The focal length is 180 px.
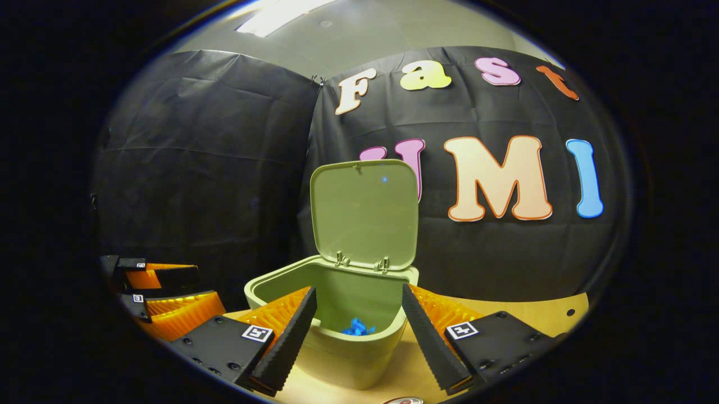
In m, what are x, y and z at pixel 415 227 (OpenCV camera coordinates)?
(0.091, 0.038, 0.275)

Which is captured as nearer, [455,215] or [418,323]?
[418,323]

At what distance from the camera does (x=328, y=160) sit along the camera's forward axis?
0.87 metres

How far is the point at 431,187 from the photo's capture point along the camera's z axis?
578 millimetres

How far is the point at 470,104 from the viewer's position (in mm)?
469

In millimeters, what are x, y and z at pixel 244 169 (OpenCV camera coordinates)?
(-542, -199, 708)

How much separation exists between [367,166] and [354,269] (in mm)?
206

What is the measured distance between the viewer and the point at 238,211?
691 mm

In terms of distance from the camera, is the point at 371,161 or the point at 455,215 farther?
the point at 455,215

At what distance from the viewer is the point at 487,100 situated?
1.385 ft

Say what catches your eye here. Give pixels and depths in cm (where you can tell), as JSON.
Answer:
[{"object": "light wooden table", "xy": [538, 312]}, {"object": "pop can", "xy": [404, 400]}, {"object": "raised lid", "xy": [365, 216], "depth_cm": 30.3}, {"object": "bin", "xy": [337, 350]}, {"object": "blue crumpled paper", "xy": [356, 327]}]

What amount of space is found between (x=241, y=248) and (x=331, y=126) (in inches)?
33.34

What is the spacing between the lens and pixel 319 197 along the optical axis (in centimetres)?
32.9

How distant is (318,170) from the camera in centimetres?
32.0

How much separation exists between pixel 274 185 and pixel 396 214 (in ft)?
2.45

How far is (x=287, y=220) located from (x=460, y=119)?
0.96 meters

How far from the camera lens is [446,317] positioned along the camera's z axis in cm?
8.5

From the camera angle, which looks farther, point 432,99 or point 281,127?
point 281,127
